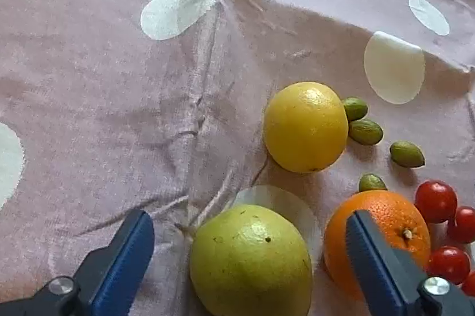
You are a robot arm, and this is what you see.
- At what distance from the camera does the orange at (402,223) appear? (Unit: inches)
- The orange at (402,223) has a depth from the camera of 6.5 in.
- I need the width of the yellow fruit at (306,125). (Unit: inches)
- For the yellow fruit at (306,125), the width is 1.9 in.
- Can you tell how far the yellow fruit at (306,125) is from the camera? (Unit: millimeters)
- The z-distance from the camera to the yellow fruit at (306,125) is 191 mm.
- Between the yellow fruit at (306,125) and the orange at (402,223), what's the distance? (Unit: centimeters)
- The orange at (402,223) lies at a distance from the yellow fruit at (306,125) of about 7.4 cm.
